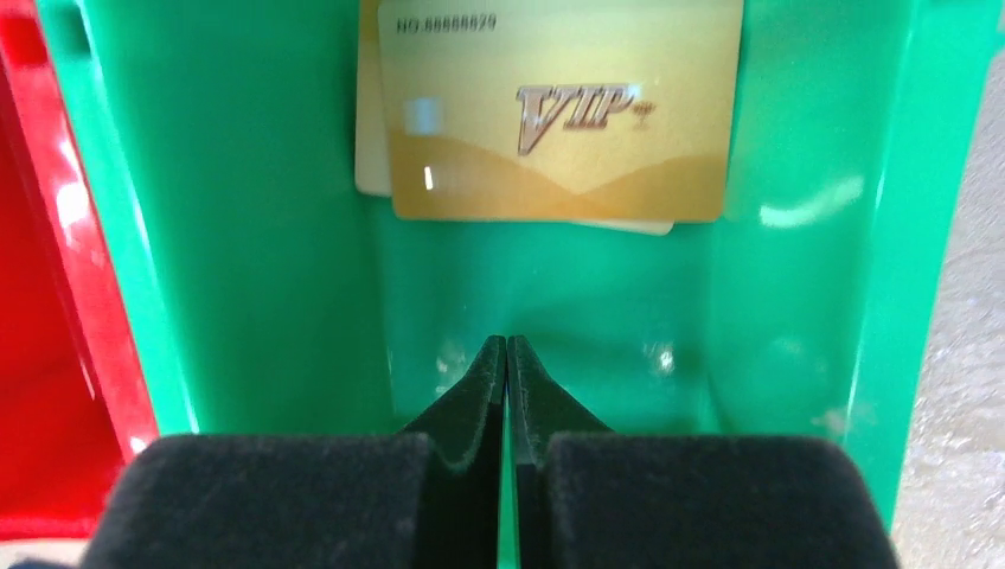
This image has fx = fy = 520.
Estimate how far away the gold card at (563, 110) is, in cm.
12.6
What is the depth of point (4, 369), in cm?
16.0
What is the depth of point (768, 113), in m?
0.106
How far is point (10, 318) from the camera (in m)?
0.161
